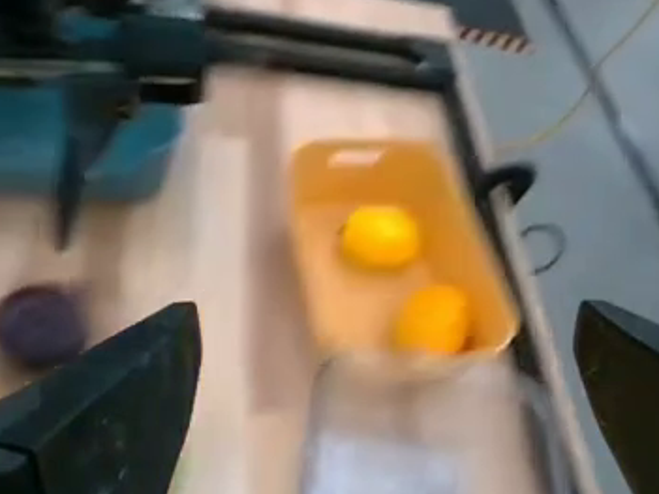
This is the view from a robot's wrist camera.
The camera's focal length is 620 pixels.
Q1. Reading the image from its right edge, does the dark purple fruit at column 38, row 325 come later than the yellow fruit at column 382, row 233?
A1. yes

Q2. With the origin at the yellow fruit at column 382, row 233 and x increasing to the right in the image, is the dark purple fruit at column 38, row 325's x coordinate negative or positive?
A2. negative

